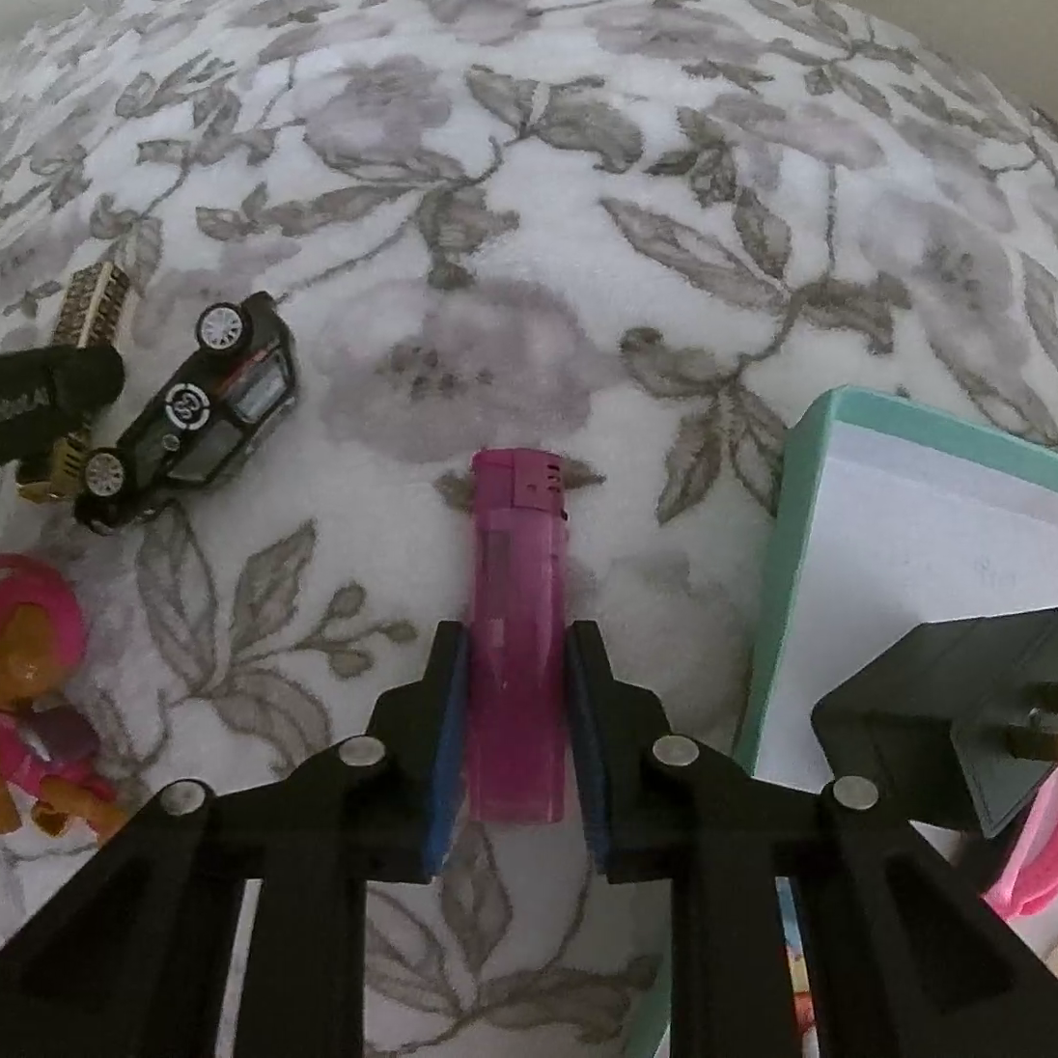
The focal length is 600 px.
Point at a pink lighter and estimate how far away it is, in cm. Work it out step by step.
Position in the image: (517, 634)
Endpoints: (470, 635), (564, 637)
Size in the image = sqrt((564 - 470)^2 + (637 - 635)^2) = 94 px
Real size ≈ 1.9 cm
Distance from the camera = focal length * real size / size in the image = 600 * 1.9 / 94 = 12.1 cm
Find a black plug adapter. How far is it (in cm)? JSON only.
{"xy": [973, 702], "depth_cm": 6.8}
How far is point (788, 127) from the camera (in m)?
0.17
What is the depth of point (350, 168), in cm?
17.4
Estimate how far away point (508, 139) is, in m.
0.17
